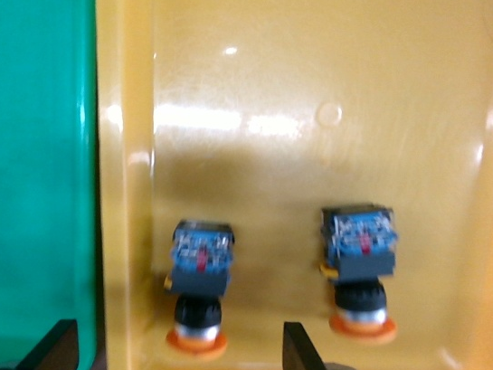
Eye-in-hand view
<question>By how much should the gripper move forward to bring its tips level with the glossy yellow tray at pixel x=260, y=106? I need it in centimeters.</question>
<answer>6.4cm.</answer>
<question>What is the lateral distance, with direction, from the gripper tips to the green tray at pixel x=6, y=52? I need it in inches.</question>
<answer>4.4in to the left.</answer>
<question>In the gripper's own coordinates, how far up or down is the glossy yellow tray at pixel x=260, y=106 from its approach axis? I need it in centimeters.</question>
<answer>11.3cm up.</answer>
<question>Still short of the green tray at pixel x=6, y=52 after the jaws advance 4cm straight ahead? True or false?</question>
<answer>True.</answer>
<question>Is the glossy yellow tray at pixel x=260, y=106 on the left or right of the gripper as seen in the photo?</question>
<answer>Right.</answer>
